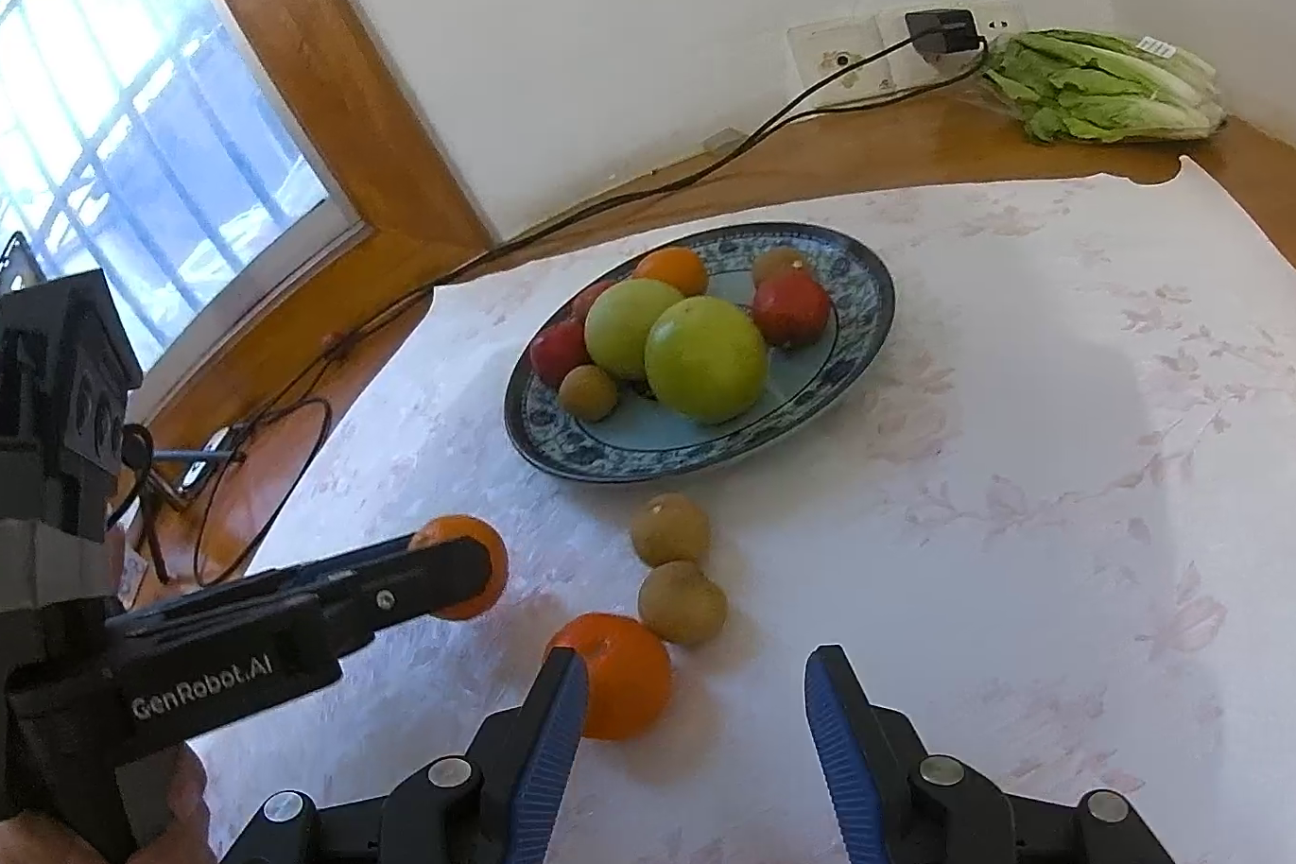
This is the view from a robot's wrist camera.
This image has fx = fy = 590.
Input: If a robot mixed up left and right and fetched what it thought was the right one of the plugged-in charger and the green apple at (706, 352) in this image, which would it bring, the plugged-in charger or the green apple?
Output: the green apple
Input: If the plugged-in charger were pushed a little toward the left edge of the frame, would it get farther from the centre?
Output: no
Input: For a person facing the camera, which one is on their right, the green apple or the bagged lettuce?
Output: the green apple
Input: Suppose the green apple and the plugged-in charger traded spots. Would the green apple then be nearer the camera than the plugged-in charger?
Output: no
Input: If this photo were cut into a left photo and a right photo, which one, right or left, would the bagged lettuce mostly be missing from?
Output: left
